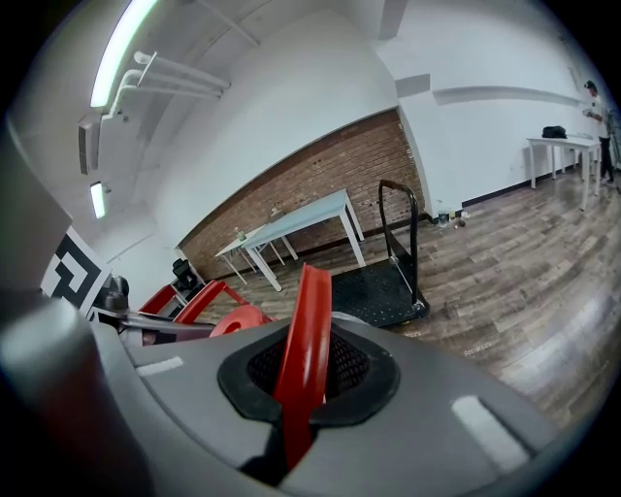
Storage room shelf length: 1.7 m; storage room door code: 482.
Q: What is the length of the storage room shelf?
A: 1.7 m
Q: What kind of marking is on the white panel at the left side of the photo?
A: A black, blocky square pattern
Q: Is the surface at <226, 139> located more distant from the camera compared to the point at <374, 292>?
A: Yes
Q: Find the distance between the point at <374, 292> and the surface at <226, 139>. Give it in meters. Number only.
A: 2.59
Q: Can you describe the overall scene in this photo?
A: A fisheye view shows a large room with white walls, a section of exposed brick and a wood-look floor. Light-coloured tables stand near the walls, a black platform trolley sits on the floor, and a person stands at the far right. In the foreground is a grey device with a red piece in the middle.
